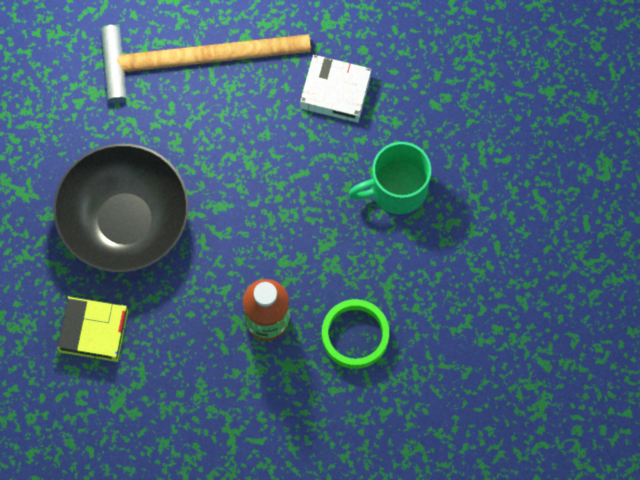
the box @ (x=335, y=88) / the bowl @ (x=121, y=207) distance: 0.35 meters
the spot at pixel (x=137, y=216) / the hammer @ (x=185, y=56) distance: 0.24 meters
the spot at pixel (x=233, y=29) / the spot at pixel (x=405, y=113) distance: 0.28 meters
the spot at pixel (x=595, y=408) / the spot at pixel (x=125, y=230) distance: 0.70 meters
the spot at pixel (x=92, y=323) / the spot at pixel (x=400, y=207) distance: 0.46 meters
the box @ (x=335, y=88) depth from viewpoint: 2.82 meters
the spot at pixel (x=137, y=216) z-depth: 2.79 meters
